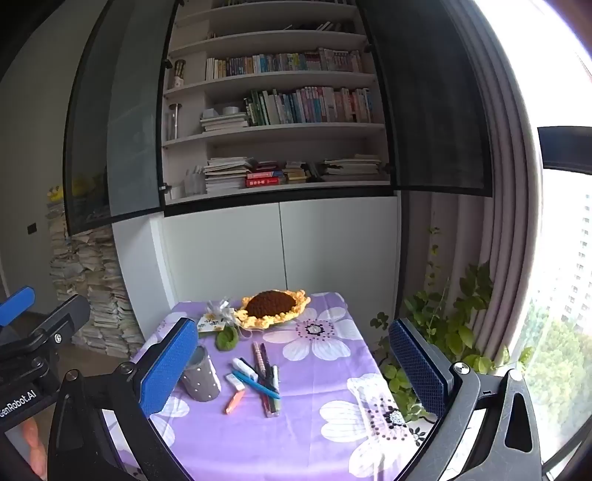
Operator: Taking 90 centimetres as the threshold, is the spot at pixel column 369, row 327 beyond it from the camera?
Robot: yes
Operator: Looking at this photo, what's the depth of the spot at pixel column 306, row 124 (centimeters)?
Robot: ~85.1 centimetres
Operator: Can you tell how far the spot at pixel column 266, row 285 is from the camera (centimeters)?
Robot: ~98.2 centimetres
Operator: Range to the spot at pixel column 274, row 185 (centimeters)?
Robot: ~90.0 centimetres
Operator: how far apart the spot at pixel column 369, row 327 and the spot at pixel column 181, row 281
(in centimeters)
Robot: ~95.2 centimetres
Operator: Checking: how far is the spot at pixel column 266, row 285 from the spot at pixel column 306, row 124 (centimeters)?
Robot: ~71.7 centimetres
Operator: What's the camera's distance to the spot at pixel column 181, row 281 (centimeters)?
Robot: ~94.8 centimetres
